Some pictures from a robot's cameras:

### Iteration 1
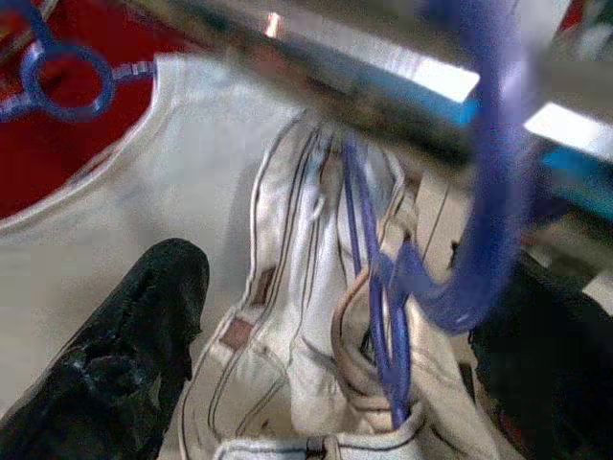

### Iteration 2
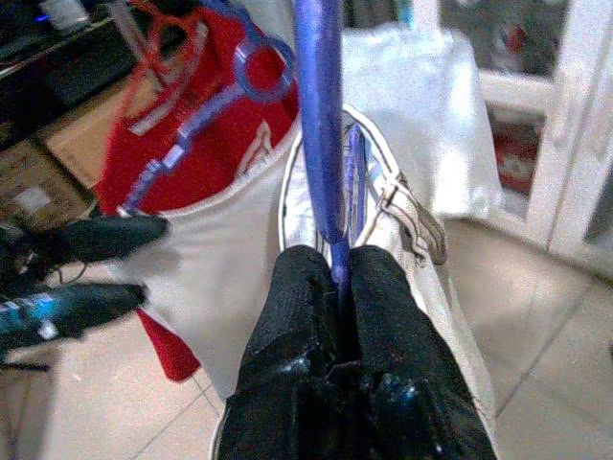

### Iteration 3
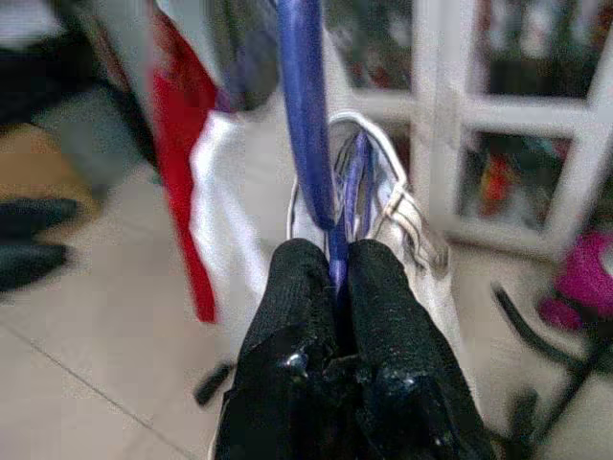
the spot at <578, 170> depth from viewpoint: 84.4 cm.
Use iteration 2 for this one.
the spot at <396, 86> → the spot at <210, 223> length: 19.4 cm.
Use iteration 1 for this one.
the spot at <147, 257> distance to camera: 8.3 cm.
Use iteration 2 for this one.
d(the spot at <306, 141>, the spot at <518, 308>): 96.0 cm.
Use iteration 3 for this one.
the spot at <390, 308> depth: 6.8 cm.
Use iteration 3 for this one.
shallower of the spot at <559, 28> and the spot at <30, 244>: The spot at <30, 244>.
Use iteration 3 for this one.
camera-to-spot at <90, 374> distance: 101.9 cm.
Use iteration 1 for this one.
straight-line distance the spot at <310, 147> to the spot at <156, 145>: 10.2 cm.
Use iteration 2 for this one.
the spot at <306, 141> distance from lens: 7.3 cm.
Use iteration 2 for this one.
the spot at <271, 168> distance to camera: 30.5 cm.
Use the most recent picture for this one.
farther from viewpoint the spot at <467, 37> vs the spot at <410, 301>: The spot at <467, 37>.
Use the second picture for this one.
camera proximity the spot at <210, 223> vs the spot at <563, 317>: The spot at <210, 223>.
